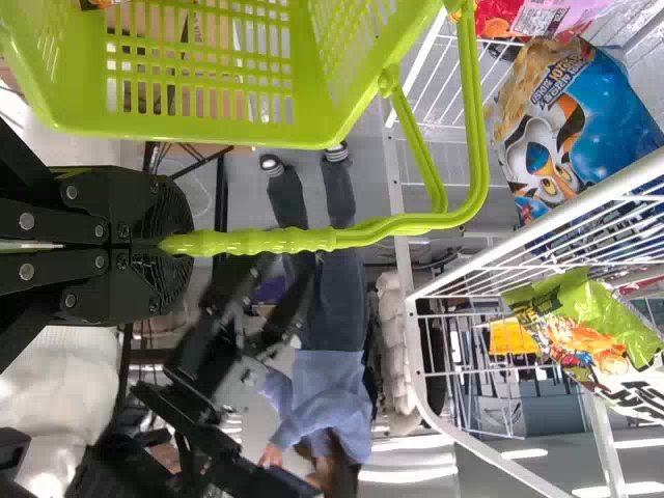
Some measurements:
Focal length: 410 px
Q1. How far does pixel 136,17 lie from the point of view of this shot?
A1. Roughly 31.4 cm from the viewpoint.

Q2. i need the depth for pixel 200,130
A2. About 33.7 cm.

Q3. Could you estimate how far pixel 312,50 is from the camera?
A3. It's roughly 35.3 cm from the lens.

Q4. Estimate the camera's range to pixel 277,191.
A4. Maybe 195.7 cm.

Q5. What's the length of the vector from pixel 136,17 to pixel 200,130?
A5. They're about 9.6 cm apart.

